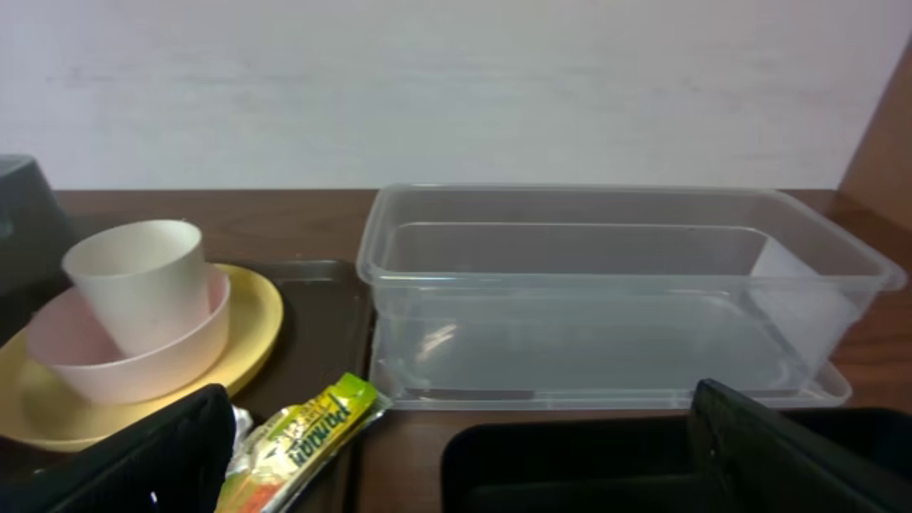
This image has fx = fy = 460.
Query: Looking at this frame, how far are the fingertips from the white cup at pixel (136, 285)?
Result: 25.8 cm
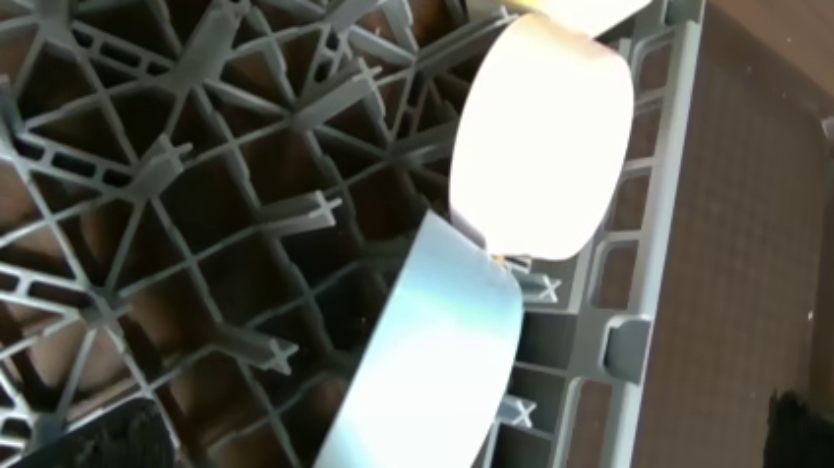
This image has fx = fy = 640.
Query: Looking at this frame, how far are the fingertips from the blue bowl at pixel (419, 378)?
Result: 10.8 cm
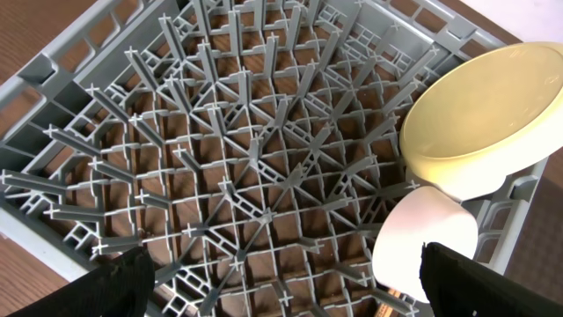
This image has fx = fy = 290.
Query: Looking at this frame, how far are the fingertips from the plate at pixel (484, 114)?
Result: 27.5 cm
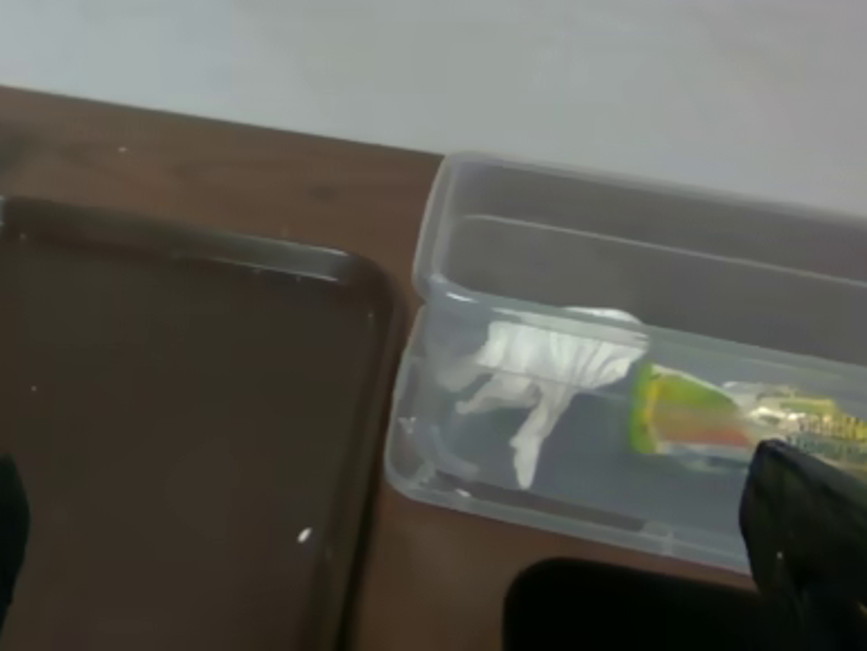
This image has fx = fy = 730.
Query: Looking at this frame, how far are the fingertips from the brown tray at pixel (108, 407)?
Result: 26.7 cm
